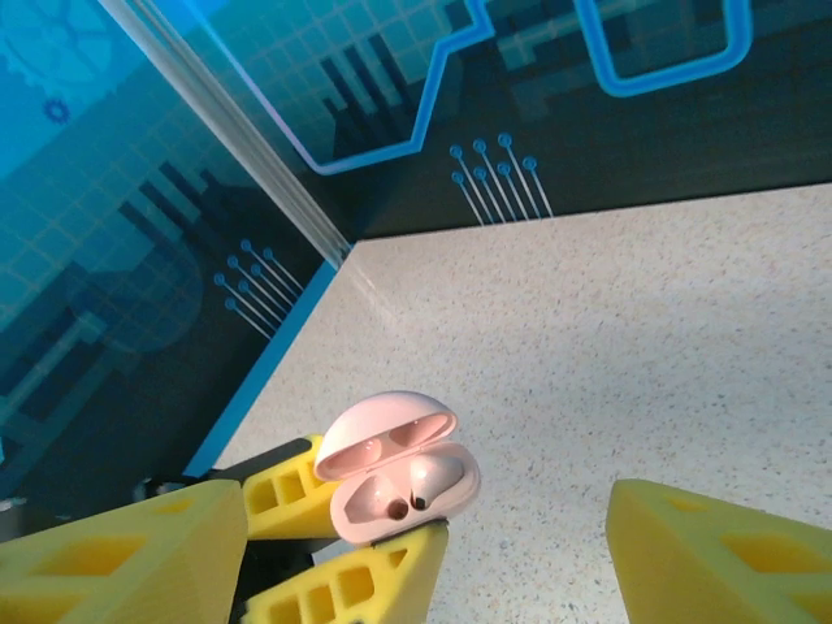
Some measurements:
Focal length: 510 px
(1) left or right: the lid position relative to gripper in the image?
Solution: Left
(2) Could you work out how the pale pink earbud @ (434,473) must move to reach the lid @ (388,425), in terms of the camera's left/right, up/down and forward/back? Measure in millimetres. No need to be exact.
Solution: 14mm left, 15mm up, 1mm back
